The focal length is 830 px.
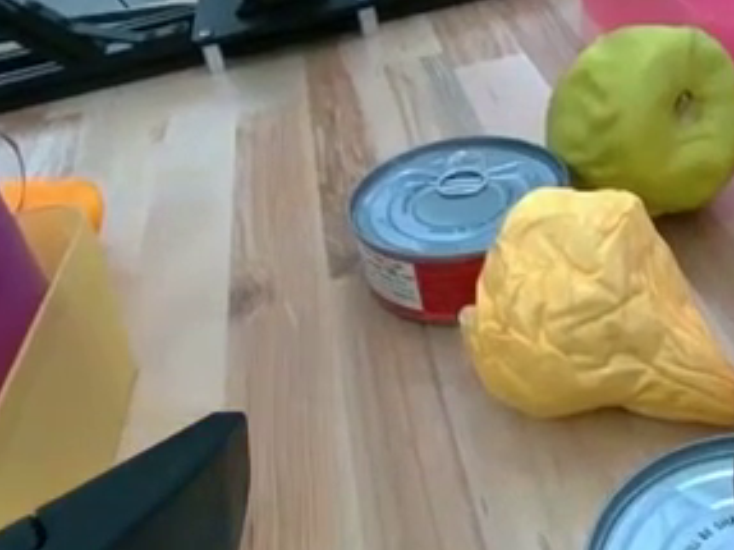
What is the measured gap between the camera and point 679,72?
0.292m

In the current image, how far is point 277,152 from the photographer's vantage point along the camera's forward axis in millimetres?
458

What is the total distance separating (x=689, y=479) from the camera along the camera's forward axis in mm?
195

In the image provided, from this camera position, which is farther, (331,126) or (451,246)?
(331,126)

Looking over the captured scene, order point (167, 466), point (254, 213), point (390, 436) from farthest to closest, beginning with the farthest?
point (254, 213), point (390, 436), point (167, 466)

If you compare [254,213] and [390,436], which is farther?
[254,213]

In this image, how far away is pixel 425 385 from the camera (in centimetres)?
28.6

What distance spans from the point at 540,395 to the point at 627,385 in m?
0.025

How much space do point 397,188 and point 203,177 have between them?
0.501 feet

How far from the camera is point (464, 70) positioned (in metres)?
0.496

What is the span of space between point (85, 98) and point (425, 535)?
0.454m

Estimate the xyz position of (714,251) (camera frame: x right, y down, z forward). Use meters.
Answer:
(0.133, -0.009, 0.310)

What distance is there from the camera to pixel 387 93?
0.491 metres

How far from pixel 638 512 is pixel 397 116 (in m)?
0.310

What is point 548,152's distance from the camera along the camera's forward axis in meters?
0.327

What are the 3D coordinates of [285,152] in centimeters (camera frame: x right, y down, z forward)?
(-4.4, -6.6, 45.7)

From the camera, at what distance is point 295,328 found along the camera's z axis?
32.8 cm

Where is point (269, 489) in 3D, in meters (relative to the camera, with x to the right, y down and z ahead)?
(-0.031, 0.068, 0.263)

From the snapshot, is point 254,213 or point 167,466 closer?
point 167,466

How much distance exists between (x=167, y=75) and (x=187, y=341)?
31.2 centimetres

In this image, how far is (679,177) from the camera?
299 mm

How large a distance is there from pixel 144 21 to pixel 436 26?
8.81 inches

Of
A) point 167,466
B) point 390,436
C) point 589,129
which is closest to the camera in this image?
point 167,466
